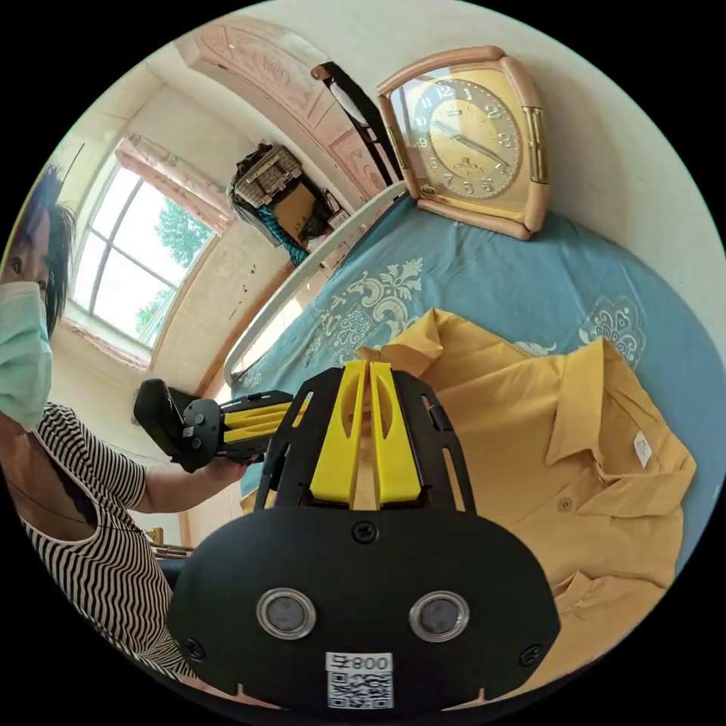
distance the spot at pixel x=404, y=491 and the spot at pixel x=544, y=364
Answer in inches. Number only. 9.5
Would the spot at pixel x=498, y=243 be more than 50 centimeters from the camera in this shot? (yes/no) no
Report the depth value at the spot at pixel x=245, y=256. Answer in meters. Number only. 2.096
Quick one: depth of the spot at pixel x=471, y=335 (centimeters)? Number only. 26.6
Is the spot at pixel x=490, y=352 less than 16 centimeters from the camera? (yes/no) no
